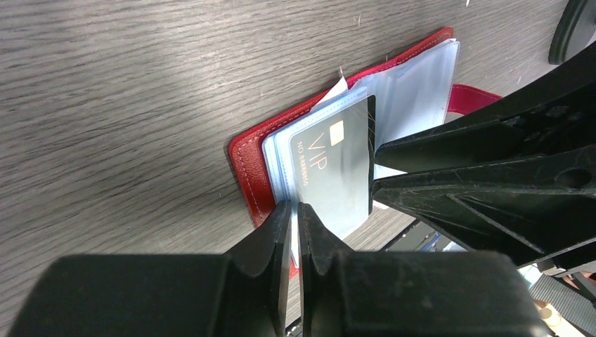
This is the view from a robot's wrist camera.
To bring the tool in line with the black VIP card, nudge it right.
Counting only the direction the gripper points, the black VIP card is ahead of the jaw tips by 22 mm.
